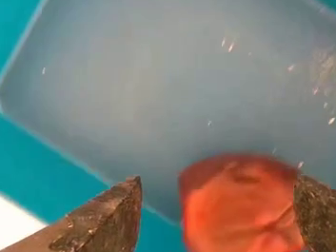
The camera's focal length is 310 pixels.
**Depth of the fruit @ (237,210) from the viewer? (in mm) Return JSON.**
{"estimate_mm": 140}

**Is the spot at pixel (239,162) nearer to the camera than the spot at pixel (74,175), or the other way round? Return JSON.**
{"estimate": "spot at pixel (239,162)"}

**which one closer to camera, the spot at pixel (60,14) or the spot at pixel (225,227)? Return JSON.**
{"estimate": "spot at pixel (225,227)"}

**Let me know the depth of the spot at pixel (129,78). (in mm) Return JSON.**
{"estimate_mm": 199}

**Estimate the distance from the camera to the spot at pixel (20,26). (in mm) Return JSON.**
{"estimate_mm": 198}

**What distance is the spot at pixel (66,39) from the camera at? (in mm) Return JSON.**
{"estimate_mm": 204}

